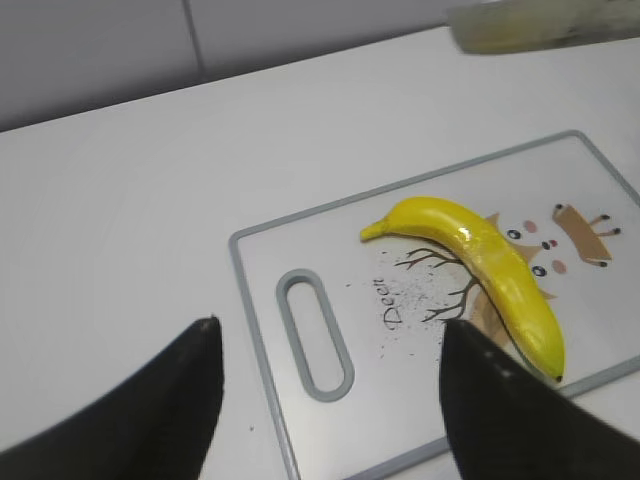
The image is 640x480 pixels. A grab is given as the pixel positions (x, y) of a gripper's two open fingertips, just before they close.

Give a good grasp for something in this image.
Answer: [[458, 296], [513, 238]]

